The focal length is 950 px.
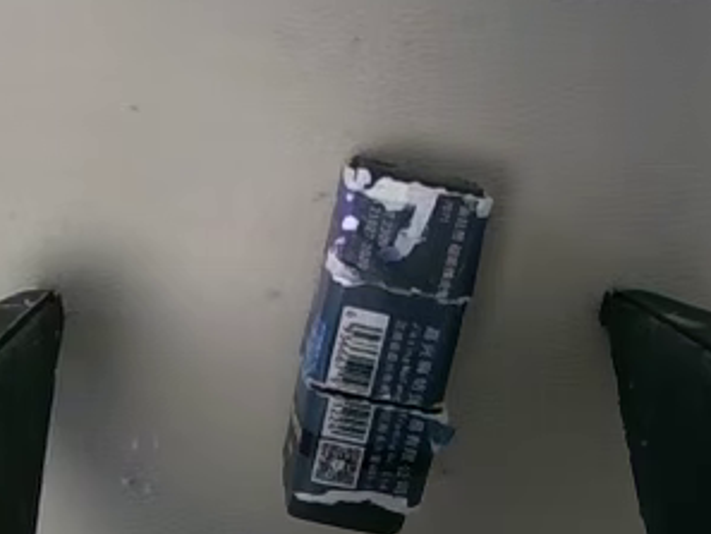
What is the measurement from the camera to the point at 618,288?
0.124m

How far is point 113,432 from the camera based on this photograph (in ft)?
0.396

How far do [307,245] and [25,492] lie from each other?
4.5cm

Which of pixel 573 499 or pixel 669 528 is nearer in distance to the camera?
pixel 669 528

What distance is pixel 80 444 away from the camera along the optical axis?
4.75 inches

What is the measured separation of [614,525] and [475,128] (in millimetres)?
57

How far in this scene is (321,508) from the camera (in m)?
0.117

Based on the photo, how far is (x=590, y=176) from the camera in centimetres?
12.0

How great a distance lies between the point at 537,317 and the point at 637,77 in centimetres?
3.2

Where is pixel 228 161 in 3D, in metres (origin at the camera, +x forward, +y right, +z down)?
(0.116, -0.016, -0.013)

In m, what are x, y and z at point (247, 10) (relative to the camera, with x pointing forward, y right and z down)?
(0.112, -0.013, -0.031)

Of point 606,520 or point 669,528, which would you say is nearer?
point 669,528

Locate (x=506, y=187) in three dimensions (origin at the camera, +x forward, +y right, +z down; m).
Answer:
(0.120, 0.019, -0.010)

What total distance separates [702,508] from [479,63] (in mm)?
56

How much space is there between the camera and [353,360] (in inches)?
4.49

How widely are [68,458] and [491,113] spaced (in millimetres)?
70

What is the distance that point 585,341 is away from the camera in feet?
0.411

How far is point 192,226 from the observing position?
117 millimetres

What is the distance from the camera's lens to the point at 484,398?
12.6cm

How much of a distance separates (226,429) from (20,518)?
3.0 centimetres
